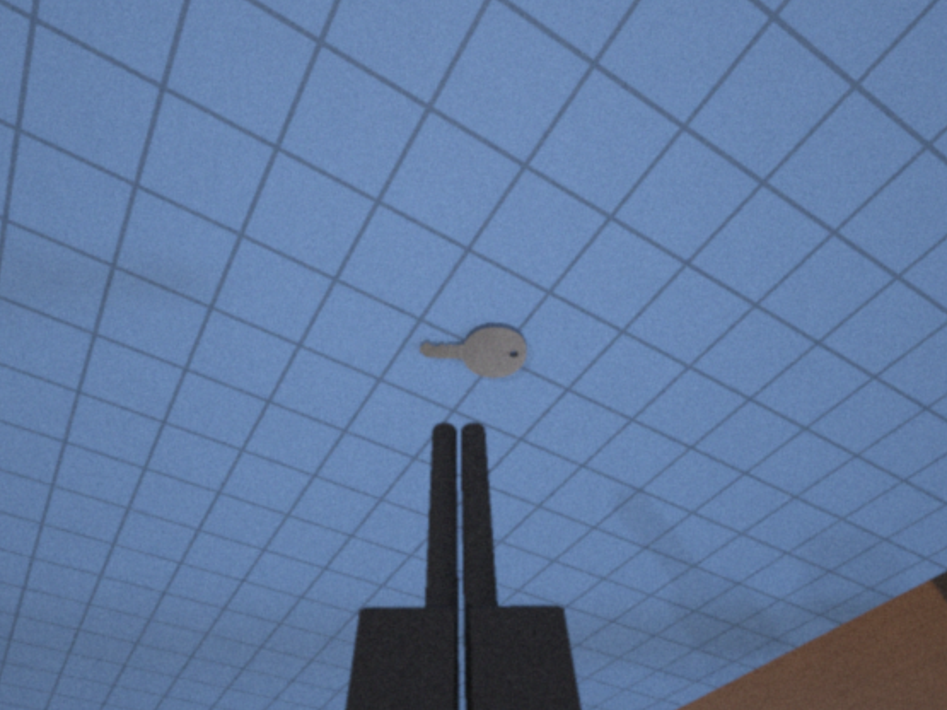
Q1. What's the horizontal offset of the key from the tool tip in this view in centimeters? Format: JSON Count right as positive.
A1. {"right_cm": 1.1}

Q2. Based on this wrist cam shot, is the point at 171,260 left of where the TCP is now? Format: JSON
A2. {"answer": true}

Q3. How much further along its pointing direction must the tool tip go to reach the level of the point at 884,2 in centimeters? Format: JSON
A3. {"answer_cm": 8.1}

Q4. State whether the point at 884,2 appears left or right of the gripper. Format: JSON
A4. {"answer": "right"}

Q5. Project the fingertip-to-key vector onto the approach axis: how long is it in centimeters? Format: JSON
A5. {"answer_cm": 8.2}

